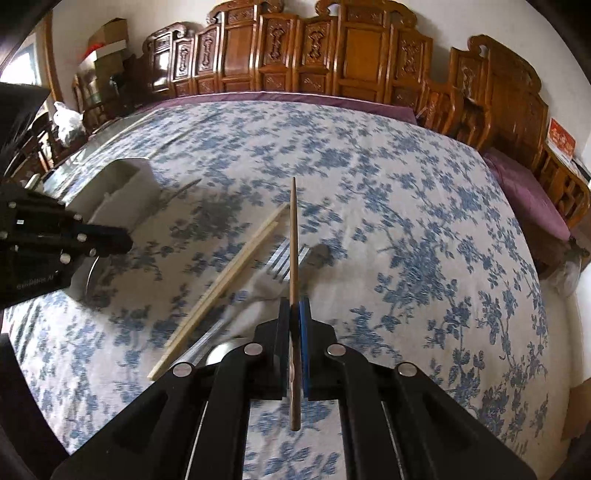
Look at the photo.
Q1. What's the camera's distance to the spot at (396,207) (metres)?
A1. 0.254 m

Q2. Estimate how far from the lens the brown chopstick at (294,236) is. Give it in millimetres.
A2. 165 mm

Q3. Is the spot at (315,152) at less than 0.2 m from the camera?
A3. no

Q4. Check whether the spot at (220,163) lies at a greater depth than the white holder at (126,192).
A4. yes

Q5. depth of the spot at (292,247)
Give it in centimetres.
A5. 15.8 cm

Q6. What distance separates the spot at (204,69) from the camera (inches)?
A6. 40.1 in

